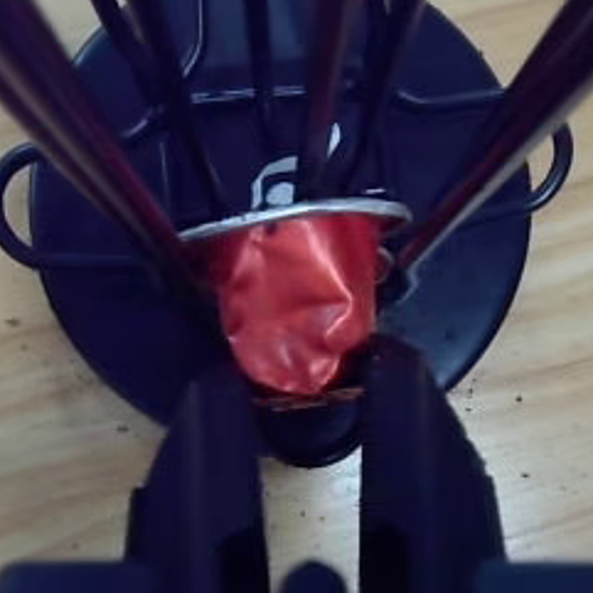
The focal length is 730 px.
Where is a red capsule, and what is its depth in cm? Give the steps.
Pixel: (294, 296)
Edges: (289, 207), (339, 377)
Span in the image = √((339 − 289)² + (377 − 207)²) = 177 px
Physical span ≈ 2.8 cm
Depth = focal length × physical span ÷ span in the image = 730 × 2.8 ÷ 177 = 11.5 cm
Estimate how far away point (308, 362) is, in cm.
11.3
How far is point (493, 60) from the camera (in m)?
0.171
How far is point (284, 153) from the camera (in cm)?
15.8
